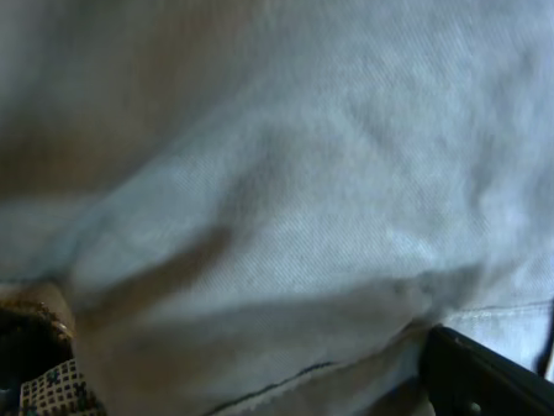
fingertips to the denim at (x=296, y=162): 45 mm
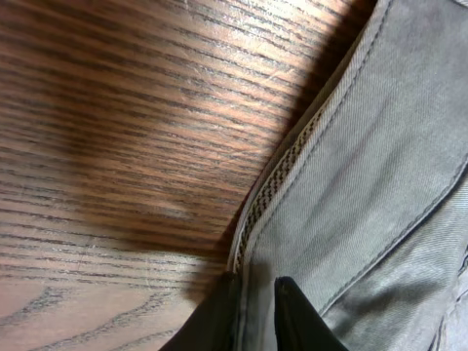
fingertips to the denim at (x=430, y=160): 77 mm
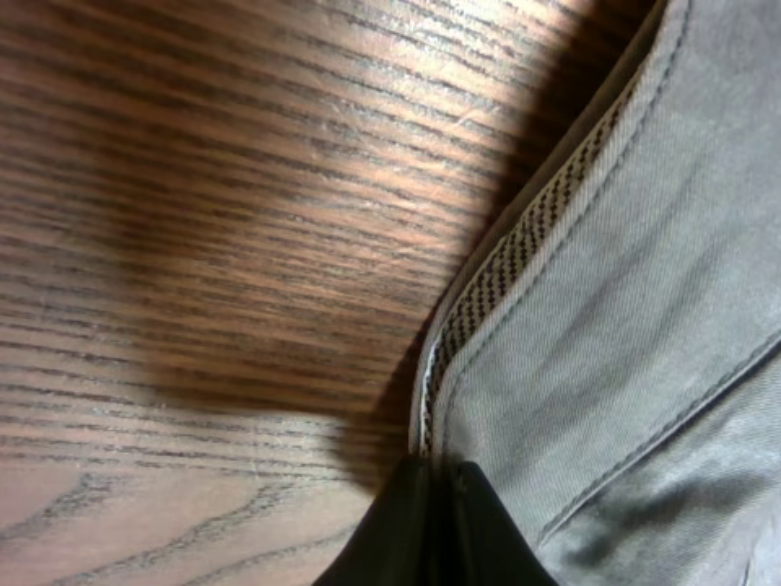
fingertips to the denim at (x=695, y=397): 72 mm
